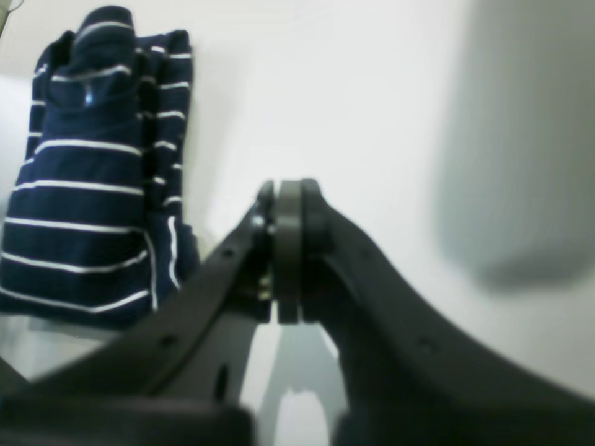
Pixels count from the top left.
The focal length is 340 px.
Which is the more faraway one, the shirt @ <83, 186> or point <366, 216>?

The shirt @ <83, 186>

Which of point <512, 155> and point <243, 33> is at the greater distance from the camera?

Point <243, 33>

Which sits in front relative to the camera, point <538, 303> or point <9, 332>?

Point <538, 303>

